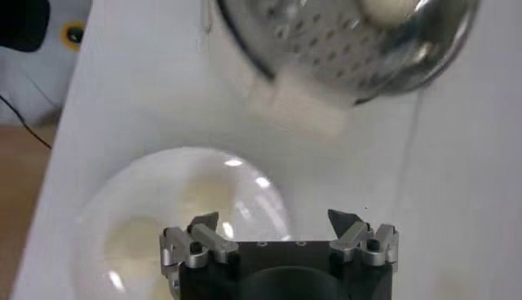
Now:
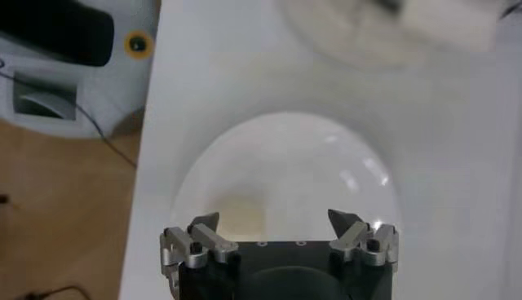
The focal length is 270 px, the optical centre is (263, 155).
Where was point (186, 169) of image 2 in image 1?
[93, 189]
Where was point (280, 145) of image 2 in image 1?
[189, 174]
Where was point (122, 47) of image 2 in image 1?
[58, 36]
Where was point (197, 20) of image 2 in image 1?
[121, 48]
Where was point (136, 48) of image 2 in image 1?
[74, 39]
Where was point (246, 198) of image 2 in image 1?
[151, 219]
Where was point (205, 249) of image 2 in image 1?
on the gripper
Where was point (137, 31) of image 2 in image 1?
[77, 21]
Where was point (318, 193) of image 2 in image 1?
[220, 219]
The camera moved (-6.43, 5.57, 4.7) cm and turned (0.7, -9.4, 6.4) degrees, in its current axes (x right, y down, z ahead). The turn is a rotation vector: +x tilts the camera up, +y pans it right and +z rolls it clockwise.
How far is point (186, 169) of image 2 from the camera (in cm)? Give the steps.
In image 1: (93, 189)
Lens distortion: small
With the camera's turn undone = (93, 189) rotated by (-0.7, 9.4, -6.4) degrees = (154, 204)
Disparity in y = 204 - 169 = 35 px
Pixels from centre = 204 - 155 = 49 px
Depth = (focal length · move down - pixels from centre · move ahead) / disparity = (270 · 5.57 - 49 · 4.7) / 35 = (1503.9 - 230.3) / 35 = 1273.6 / 35 = 36.4 cm
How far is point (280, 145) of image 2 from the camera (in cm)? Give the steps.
In image 1: (189, 174)
Lens distortion: small
With the camera's turn undone = (189, 174) rotated by (-0.7, 9.4, -6.4) degrees = (237, 182)
Disparity in x = 237 - 280 = -43 px
Pixels from centre = 237 - 263 = -26 px
Depth = (focal length · move right - pixels from centre · move ahead) / disparity = (270 · (-6.43) - (-26) · 4.7) / (-43) = (-1736.1 - (-122.2)) / (-43) = -1613.9 / (-43) = 37.5 cm
